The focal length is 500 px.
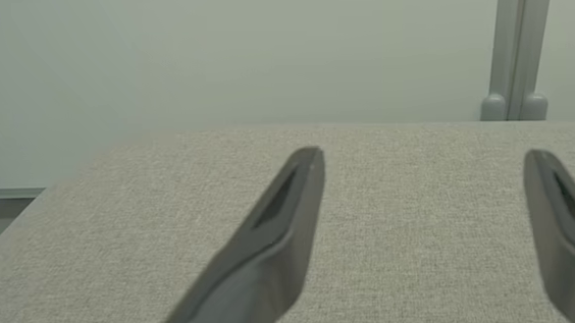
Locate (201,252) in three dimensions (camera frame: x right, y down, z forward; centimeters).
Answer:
(-5.2, 5.8, 34.2)

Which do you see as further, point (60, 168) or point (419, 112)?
point (60, 168)

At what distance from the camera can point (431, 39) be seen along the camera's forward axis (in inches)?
28.41

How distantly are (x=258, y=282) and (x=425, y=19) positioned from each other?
2.303ft

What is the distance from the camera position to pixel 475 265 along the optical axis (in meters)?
0.29

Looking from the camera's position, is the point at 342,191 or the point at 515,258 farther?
the point at 342,191

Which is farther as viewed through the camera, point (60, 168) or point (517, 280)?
point (60, 168)

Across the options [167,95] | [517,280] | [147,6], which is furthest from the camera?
[167,95]

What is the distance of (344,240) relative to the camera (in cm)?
32.4

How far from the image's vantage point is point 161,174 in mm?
438

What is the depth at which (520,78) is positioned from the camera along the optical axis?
0.73 meters

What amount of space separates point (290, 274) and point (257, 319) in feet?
0.04

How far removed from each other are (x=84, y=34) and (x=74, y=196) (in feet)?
1.48

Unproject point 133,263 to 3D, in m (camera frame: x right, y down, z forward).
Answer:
(-0.095, 0.064, 0.347)

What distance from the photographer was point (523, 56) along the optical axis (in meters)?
0.71

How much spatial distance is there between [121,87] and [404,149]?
56.9 centimetres

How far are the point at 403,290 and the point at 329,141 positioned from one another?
0.19 m

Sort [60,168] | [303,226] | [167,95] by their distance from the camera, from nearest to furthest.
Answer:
[303,226] < [167,95] < [60,168]

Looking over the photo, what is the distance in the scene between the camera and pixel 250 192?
0.39 meters

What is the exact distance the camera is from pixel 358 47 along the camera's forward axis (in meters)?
0.75

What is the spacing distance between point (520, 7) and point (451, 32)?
0.358 ft

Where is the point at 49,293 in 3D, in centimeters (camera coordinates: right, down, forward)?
(-14.1, 8.0, 34.1)

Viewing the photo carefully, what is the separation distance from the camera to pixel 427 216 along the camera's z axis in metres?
0.33
